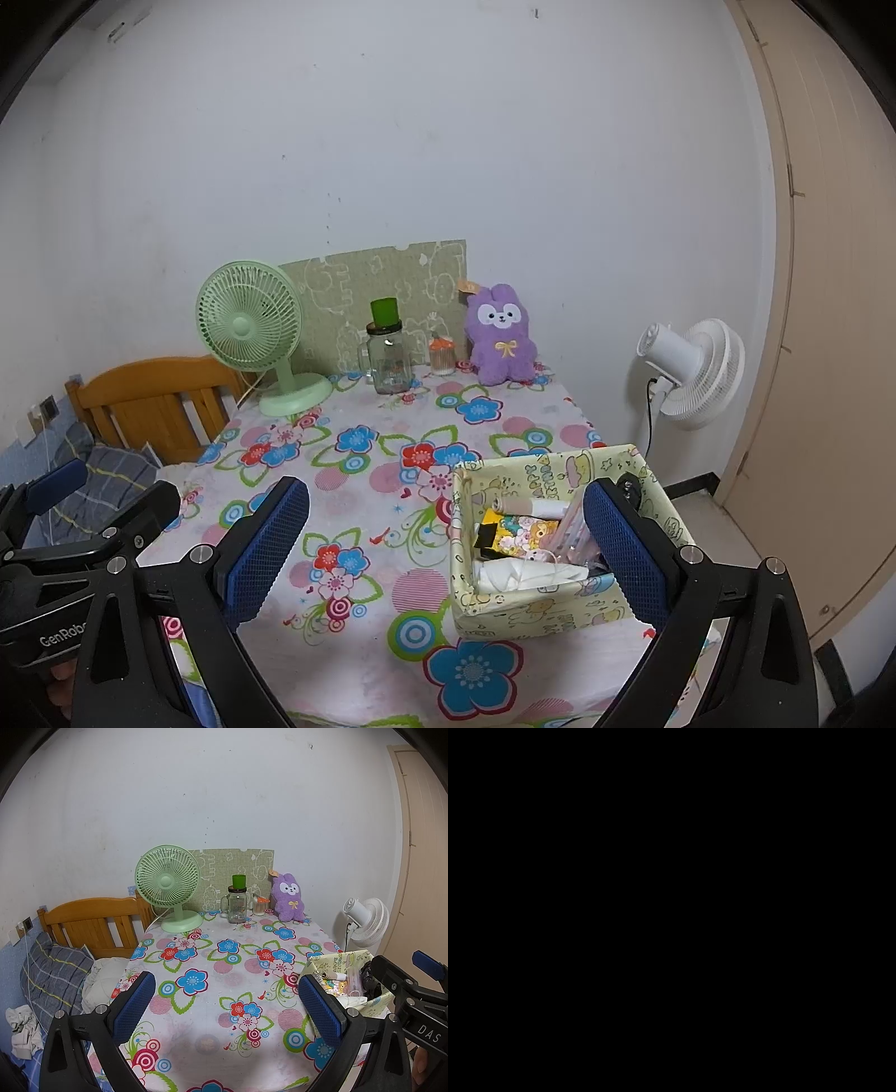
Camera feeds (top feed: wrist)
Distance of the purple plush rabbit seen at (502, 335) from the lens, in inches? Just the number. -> 26.8
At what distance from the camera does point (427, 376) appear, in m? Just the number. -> 0.763
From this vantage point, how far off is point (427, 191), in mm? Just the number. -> 657
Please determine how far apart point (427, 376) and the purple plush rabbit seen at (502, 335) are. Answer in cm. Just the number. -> 18.9
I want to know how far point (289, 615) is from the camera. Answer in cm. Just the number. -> 27.1
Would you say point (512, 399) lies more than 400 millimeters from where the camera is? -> Yes
